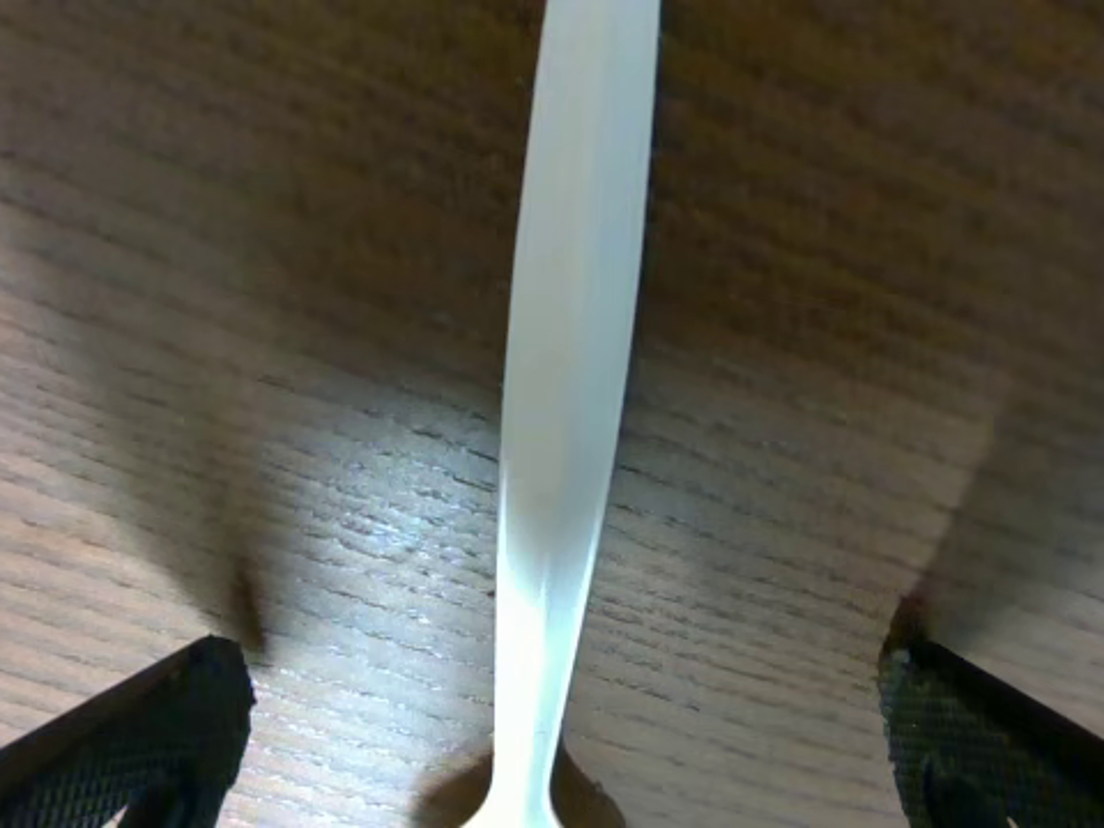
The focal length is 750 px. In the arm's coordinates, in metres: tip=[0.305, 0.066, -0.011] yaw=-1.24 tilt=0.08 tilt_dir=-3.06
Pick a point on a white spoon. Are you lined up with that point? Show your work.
White spoon: pixel (580, 226)
Spot straight below the gripper: (550, 679)
Error right in the picture ≈ 0.002 m
Error up in the picture ≈ 0.058 m
Picture right, in the arm's axes = (cos(yaw), sin(yaw)) = (cos(-1.24), sin(-1.24)) = (0.325, -0.946)
Picture up, in the arm's axes = (-sin(yaw), cos(yaw)) = (0.946, 0.325)
Move = error right × picture right + error up × picture up = 0.002 × (0.325, -0.946) + 0.058 × (0.946, 0.325) = (0.056, 0.017) m
Target = tip + move = (0.305, 0.066) + (0.056, 0.017) = (0.361, 0.083) m
Distance to move = √(0.056² + 0.017²) = 0.059 m
Lined up (within 0.02 m)? 0.059 ≥ 0.02, so no
